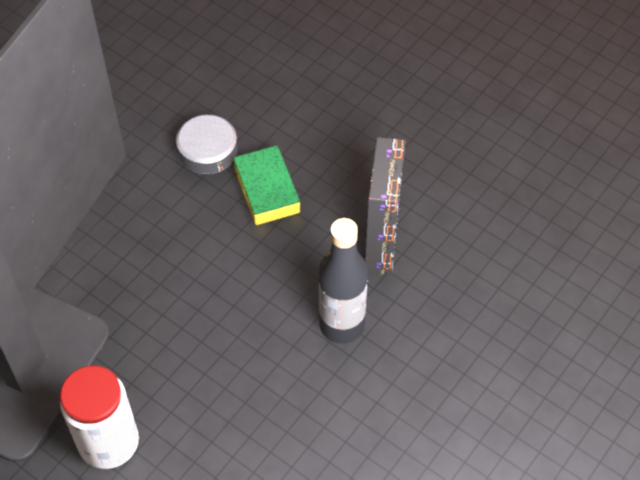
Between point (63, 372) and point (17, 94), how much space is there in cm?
41.7

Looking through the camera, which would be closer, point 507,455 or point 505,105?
point 507,455

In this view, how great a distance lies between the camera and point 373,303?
5.516ft

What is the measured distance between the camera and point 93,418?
56.61 inches

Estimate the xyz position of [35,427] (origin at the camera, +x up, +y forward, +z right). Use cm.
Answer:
(-23.4, 157.8, -35.6)

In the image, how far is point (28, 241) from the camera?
151.5cm

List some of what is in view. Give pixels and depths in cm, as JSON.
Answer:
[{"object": "jar", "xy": [99, 416], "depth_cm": 143.9}, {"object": "sponge", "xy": [266, 185], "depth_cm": 174.6}]

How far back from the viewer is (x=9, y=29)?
193.9cm

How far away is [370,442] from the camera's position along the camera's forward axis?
1576mm

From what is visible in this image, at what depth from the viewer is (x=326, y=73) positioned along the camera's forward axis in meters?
1.890

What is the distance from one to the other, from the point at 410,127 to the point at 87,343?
562 mm

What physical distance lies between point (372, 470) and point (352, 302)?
20.8 cm

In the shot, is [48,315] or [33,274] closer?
[33,274]

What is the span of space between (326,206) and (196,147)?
0.660ft

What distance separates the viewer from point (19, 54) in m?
1.330

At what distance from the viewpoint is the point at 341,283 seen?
1525 millimetres

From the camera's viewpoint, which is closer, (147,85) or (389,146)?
(389,146)

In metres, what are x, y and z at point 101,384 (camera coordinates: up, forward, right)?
(-0.167, 1.460, -0.253)
